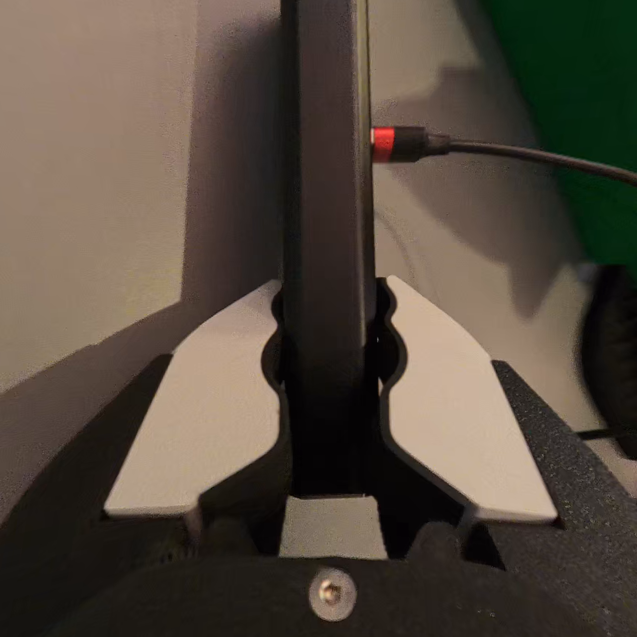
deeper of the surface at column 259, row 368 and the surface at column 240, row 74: the surface at column 240, row 74
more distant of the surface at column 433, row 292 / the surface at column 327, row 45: the surface at column 433, row 292
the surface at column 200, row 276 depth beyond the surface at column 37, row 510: 7.5 cm
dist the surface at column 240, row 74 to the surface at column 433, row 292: 13.0 cm
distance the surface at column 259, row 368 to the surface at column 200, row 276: 6.2 cm
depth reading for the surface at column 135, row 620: 4.8 cm
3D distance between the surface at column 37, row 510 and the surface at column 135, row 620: 2.7 cm
